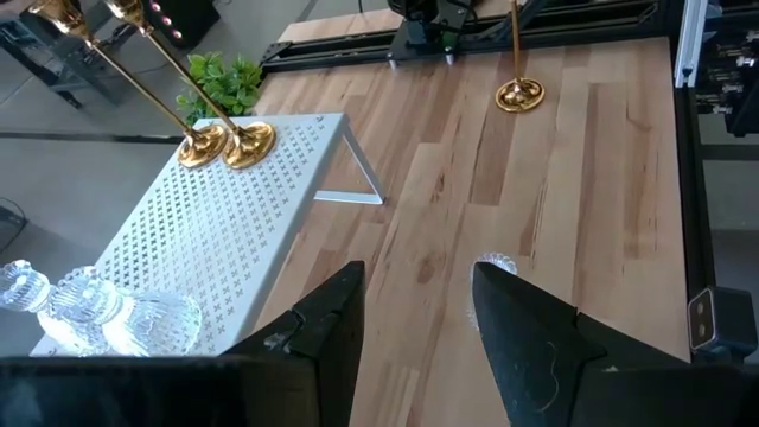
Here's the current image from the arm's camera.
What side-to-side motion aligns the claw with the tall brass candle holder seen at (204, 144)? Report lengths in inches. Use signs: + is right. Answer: -8.8
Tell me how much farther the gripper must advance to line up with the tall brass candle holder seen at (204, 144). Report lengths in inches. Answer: 14.3
